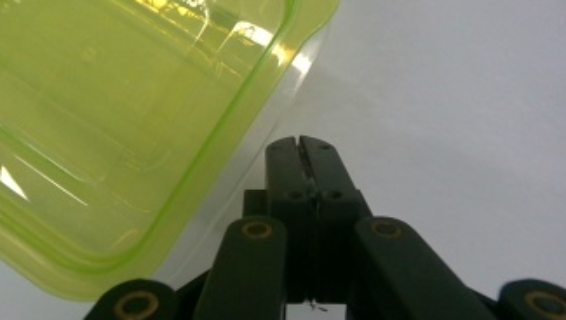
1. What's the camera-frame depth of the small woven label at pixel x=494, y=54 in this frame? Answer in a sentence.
No small woven label in view, so I can't say.
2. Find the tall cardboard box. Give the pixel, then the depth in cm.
I can't answer that: there isn't a tall cardboard box in the photo.
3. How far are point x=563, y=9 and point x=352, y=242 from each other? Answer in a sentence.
The vector from point x=563, y=9 to point x=352, y=242 has a length of 14.1cm.
